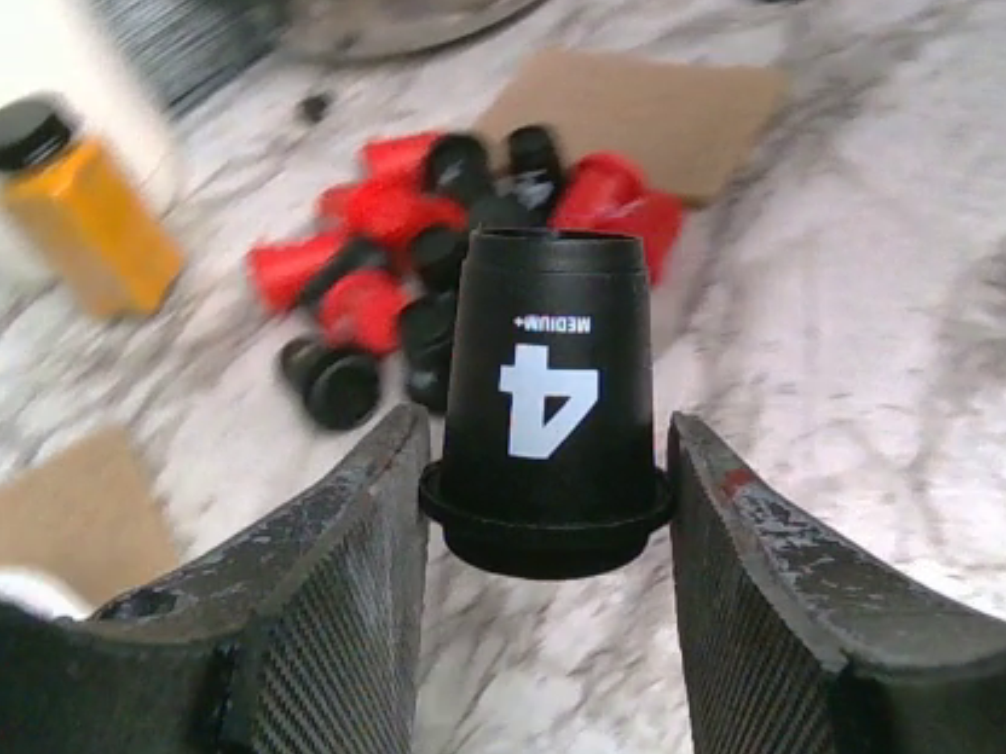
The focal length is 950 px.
Q: Length of the single black capsule located at [545, 375] (longest side) in cm? Round it.
A: 4
Q: I'm curious how wide the single black capsule located at [545, 375] is. Measure in cm. Round it.
A: 3
